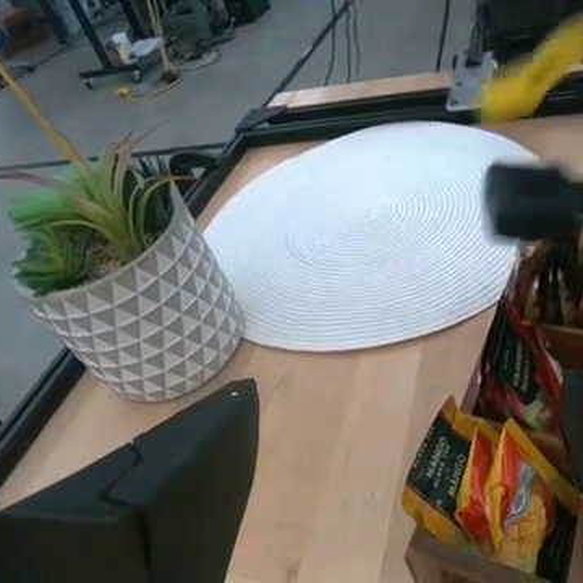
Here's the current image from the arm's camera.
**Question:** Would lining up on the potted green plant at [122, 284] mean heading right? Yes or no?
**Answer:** no

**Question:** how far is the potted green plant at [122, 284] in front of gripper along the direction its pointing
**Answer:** That'd be 22.7 cm.

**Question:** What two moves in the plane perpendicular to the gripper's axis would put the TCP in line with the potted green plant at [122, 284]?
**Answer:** Move the gripper 16.4 cm left and 5.3 cm down.

